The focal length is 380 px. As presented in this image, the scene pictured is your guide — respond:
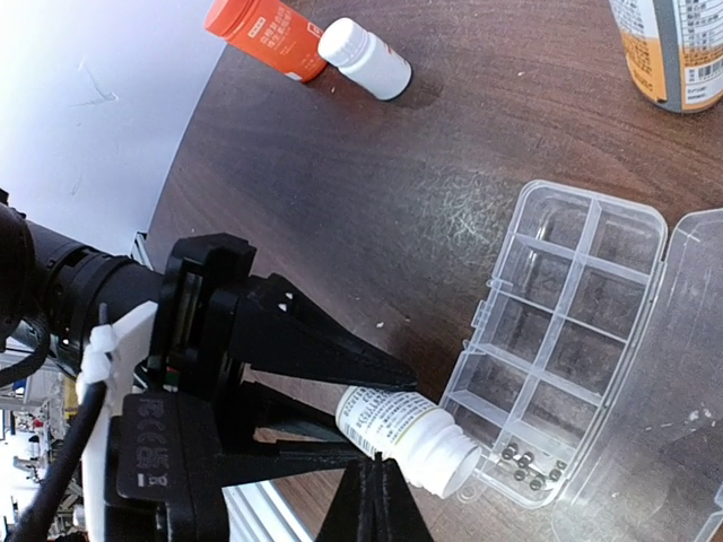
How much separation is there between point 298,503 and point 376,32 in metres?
0.36

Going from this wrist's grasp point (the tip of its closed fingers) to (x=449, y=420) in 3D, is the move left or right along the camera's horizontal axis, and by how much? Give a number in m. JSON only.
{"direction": "right", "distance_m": 0.030}

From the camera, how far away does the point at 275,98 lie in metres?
0.35

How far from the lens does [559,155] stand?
0.528 feet

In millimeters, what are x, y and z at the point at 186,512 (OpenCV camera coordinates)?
(-31, 42, 51)

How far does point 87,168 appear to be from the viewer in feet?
1.66

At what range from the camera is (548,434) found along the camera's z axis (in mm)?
141

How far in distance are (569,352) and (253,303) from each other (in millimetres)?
126

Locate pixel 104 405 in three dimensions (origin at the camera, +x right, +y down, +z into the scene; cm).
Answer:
(-5.6, 2.9, 6.4)

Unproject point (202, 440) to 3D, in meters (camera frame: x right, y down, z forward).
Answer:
(-0.036, 0.038, 0.072)

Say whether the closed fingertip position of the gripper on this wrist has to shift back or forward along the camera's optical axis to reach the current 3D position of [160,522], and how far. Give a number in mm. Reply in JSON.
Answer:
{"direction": "back", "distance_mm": 42}

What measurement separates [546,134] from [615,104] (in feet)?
0.13

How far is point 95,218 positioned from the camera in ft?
1.80

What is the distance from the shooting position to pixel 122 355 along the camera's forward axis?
0.09 meters

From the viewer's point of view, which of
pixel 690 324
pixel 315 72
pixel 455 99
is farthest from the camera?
pixel 315 72

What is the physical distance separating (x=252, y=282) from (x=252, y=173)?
23.6 cm

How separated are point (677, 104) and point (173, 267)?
0.21 meters

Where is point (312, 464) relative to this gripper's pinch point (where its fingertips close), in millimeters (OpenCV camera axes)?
(-24, 25, 48)

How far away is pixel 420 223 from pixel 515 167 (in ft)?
0.20

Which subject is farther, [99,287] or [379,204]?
[379,204]

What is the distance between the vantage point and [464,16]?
21.3cm

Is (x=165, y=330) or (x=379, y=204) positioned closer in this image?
(x=165, y=330)

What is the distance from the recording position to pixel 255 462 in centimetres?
13.0

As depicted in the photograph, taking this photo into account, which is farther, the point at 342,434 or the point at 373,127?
the point at 373,127

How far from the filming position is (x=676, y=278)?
0.12m

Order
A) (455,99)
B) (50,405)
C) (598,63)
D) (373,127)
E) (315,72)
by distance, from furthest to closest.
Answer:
(50,405)
(315,72)
(373,127)
(455,99)
(598,63)

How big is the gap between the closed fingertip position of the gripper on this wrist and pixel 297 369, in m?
0.05
